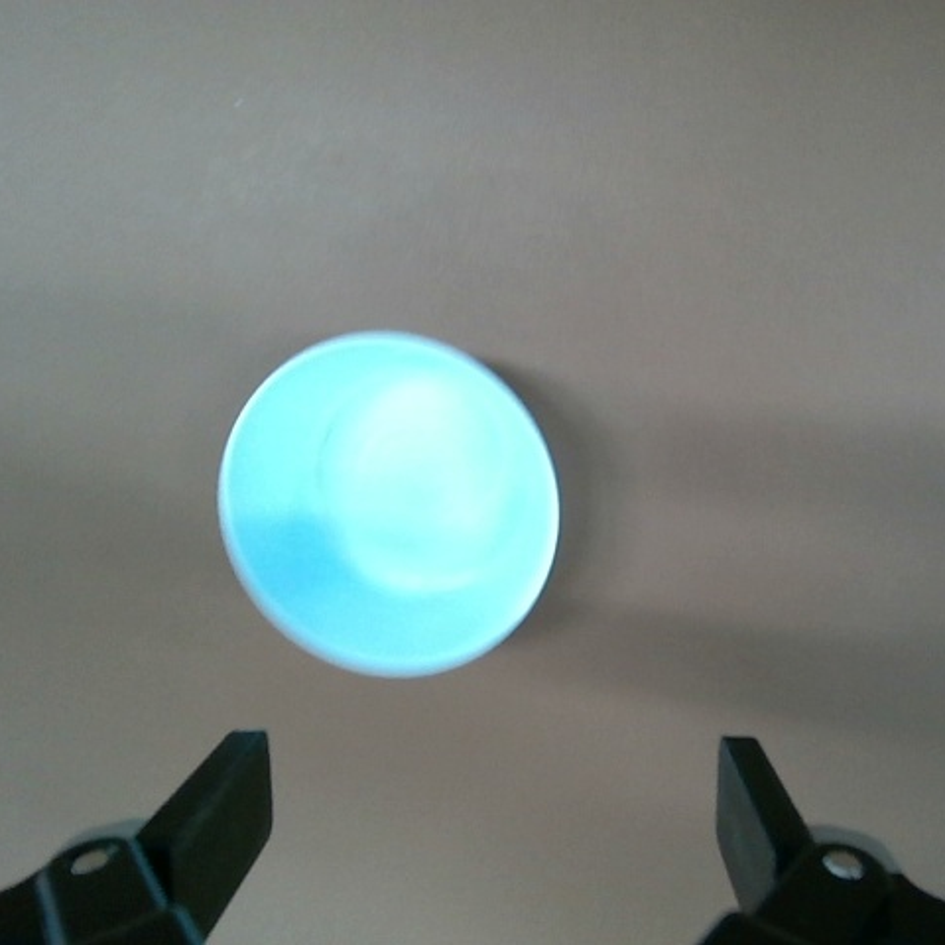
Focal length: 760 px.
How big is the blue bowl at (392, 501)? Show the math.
True size ~ 12.3 cm
Edge pixels: (266, 380), (513, 627)
Apparent size = sqrt((513 - 266)**2 + (627 - 380)**2) = 349 px
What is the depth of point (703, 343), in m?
0.28
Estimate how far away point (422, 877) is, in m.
0.34
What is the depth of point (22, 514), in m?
0.33
